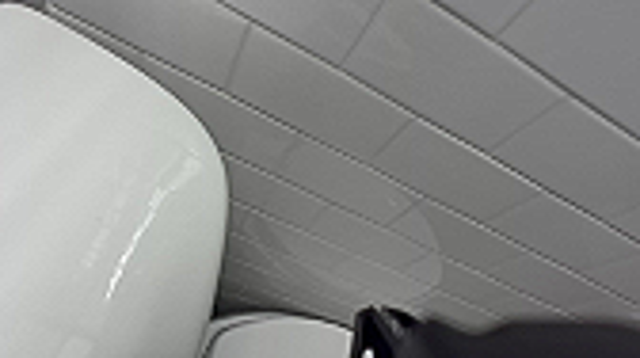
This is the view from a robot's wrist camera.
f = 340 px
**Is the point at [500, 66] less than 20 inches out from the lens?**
yep

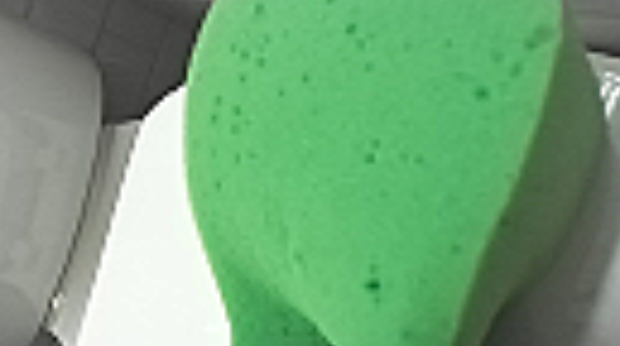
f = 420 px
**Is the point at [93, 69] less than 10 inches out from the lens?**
nope

